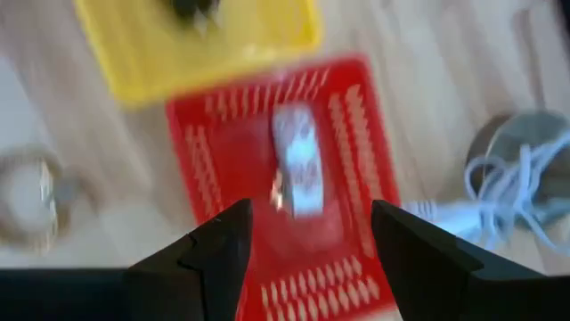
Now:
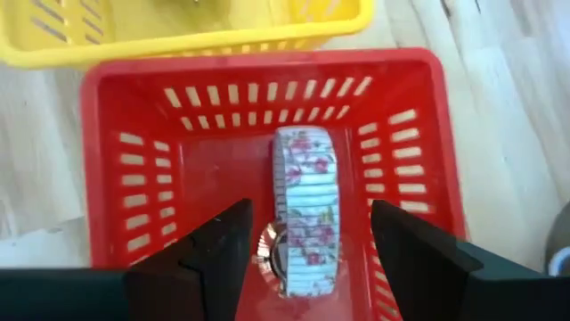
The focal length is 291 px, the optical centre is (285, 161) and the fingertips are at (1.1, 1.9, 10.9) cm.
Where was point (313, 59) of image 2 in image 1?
[288, 71]
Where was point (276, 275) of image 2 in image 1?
[287, 206]
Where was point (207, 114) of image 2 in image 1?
[231, 111]
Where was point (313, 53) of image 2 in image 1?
[288, 68]
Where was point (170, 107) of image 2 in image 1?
[210, 111]
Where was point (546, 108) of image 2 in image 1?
[463, 67]
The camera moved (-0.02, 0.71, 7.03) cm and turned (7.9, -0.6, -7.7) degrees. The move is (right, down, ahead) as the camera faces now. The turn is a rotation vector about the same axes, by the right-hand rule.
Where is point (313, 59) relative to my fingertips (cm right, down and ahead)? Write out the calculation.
In image 1: (288, 71)
Lens distortion: small
With the camera's turn undone = (288, 71) rotated by (-7.9, 0.6, 7.7) degrees = (300, 115)
Shift in y = 115 − 59 = 56 px
Pixels from centre = 115 − 161 = -46 px
Depth = (focal length × move down − pixels from centre × move ahead) / shift = (291 × 0.71 − (-46) × 7.03) / 56 = (206.61 − (-323.38)) / 56 = 529.99 / 56 = 9.5 cm
Right of the camera = (x − centre x) × depth / focal length = (313 − 285) × 9.5 / 291 = 0.9 cm
Down from the camera = (y − centre y) × depth / focal length = (59 − 161) × 9.5 / 291 = -3.3 cm
Offset = (right, down, depth) − fingertips = (0.9, -3.3, 9.5) − (1.1, 1.9, 10.9) = (-0.2, -5.2, -1.4) cm
Is that point where the fingertips would close? no
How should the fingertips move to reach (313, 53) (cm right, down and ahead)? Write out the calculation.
In image 1: (288, 68)
Lens distortion: small
With the camera's turn undone = (288, 68) rotated by (-7.9, 0.6, 7.7) degrees = (300, 112)
Shift in y = 112 − 53 = 59 px
Pixels from centre = 112 − 161 = -49 px
Depth = (focal length × move down − pixels from centre × move ahead) / shift = (291 × 0.71 − (-49) × 7.03) / 59 = (206.61 − (-344.47)) / 59 = 551.08 / 59 = 9.3 cm
Right of the camera = (x − centre x) × depth / focal length = (313 − 285) × 9.3 / 291 = 0.9 cm
Down from the camera = (y − centre y) × depth / focal length = (53 − 161) × 9.3 / 291 = -3.5 cm
Offset = (right, down, depth) − fingertips = (0.9, -3.5, 9.3) − (1.1, 1.9, 10.9) = (-0.2, -5.4, -1.6) cm
Is that point where the fingertips would close? no
